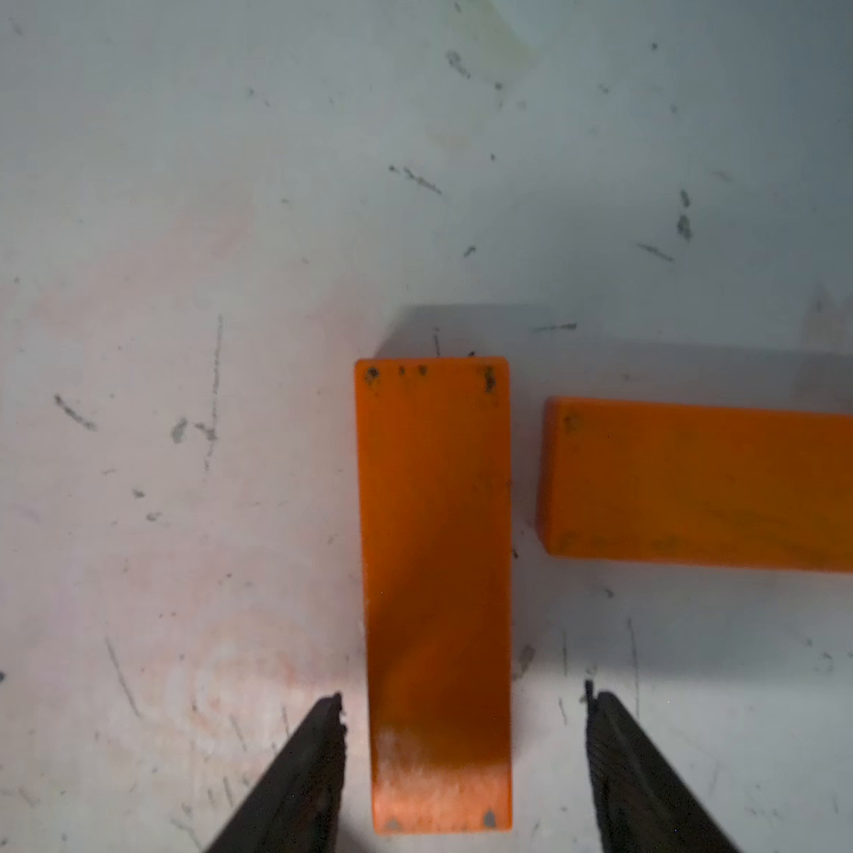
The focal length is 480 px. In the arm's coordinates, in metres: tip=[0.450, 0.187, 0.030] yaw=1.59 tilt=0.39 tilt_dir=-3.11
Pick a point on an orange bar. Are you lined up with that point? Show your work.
Orange bar: pixel (436, 404)
Spot straight below the gripper: (457, 716)
Gap right in the picture ≈ -0.004 m
Gap up in the picture ≈ 0.057 m
Picture right, in the arm's axes = (cos(yaw), sin(yaw)) = (cos(1.59), sin(1.59)) = (-0.019, 1.000)
Picture up, in the arm's axes = (-sin(yaw), cos(yaw)) = (-1.000, -0.019)
Move = gap right × picture right + gap up × picture up = -0.004 × (-0.019, 1.000) + 0.057 × (-1.000, -0.019) = (-0.057, -0.005) m
Goal = tip + move = (0.450, 0.187) + (-0.057, -0.005) = (0.393, 0.182) m
Distance to move = √((-0.057)² + (-0.005)²) = 0.057 m
Lined up (within 0.02 m)? 0.057 ≥ 0.02, so no
